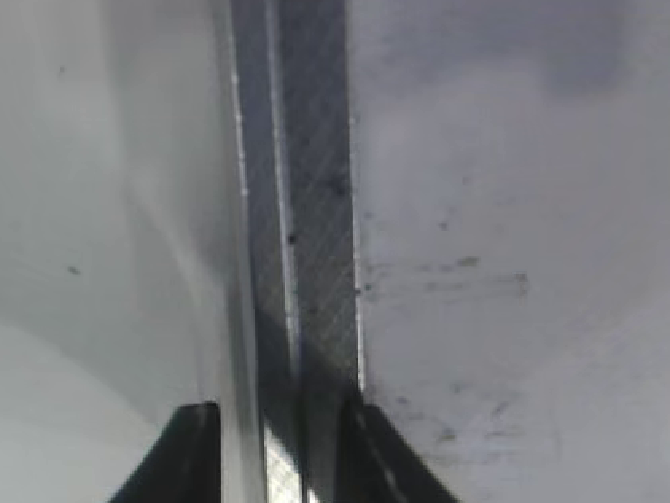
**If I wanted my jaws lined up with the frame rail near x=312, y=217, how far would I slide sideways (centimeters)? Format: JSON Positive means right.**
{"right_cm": 0.5}

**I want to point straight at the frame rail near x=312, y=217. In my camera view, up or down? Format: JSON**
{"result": "up"}

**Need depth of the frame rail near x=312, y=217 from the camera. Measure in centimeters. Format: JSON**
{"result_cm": 11.4}

